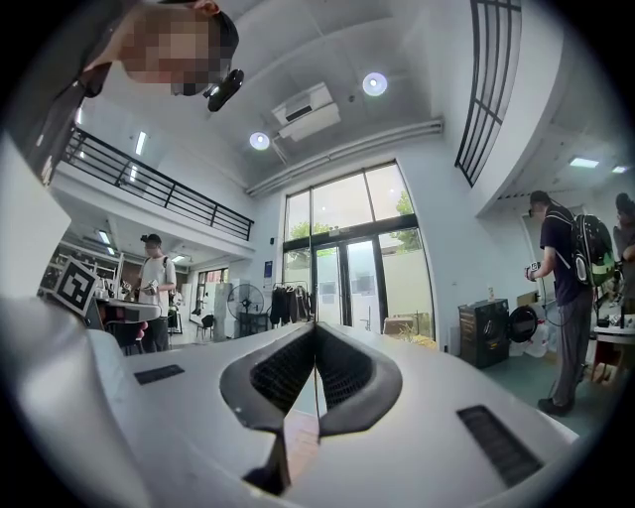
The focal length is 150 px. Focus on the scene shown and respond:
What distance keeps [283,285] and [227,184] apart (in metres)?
3.545

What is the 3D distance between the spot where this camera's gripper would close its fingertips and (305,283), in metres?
3.389

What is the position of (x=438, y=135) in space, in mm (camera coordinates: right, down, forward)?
(3072, -2959, 2648)

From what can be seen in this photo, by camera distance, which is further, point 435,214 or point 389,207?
point 389,207

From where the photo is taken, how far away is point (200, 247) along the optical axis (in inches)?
134.29

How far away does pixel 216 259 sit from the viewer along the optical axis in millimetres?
5075

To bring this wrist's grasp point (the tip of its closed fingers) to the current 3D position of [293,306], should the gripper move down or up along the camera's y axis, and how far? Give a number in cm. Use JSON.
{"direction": "down", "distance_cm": 111.4}

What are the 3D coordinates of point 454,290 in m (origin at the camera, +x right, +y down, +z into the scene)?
(2.370, 0.678, 2.028)

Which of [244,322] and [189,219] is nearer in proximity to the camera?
[189,219]

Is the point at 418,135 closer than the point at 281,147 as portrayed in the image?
Yes

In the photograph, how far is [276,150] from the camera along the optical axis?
3.724 m

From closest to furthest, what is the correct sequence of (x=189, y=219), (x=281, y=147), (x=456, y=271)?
1. (x=456, y=271)
2. (x=189, y=219)
3. (x=281, y=147)

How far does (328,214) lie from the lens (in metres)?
3.908

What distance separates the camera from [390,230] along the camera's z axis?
3050 millimetres

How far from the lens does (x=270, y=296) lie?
367.9 cm

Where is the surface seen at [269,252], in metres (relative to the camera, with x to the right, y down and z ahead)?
(-1.349, 0.040, 4.085)

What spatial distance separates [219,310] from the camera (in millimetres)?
3797

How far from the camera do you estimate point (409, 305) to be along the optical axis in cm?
254.2

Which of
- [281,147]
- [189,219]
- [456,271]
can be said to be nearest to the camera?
[456,271]

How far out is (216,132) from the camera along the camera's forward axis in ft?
11.242

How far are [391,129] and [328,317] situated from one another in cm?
470.8

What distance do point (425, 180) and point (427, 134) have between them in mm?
1476

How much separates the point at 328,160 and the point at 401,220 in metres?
2.456

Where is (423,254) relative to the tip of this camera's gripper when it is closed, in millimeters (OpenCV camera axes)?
(2121, 16, 2558)

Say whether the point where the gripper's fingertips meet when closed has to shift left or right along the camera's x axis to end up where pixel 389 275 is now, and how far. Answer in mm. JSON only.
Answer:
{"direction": "right", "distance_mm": 1461}

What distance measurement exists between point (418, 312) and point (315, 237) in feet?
9.372

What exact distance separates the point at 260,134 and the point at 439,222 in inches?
176.34
